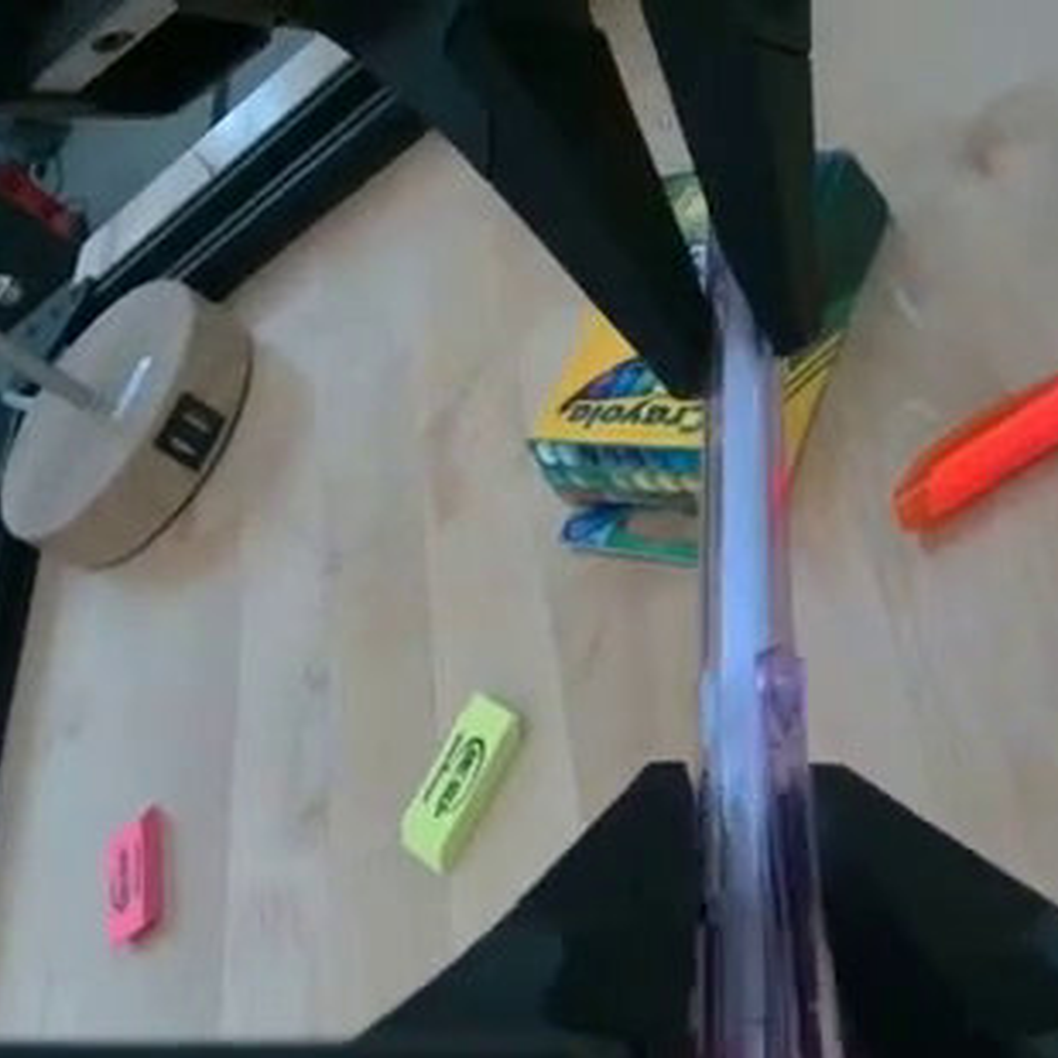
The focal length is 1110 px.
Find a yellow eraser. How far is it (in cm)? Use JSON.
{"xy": [457, 789], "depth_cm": 31.1}
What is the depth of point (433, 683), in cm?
34.4
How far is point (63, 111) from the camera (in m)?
0.17
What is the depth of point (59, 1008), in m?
0.39
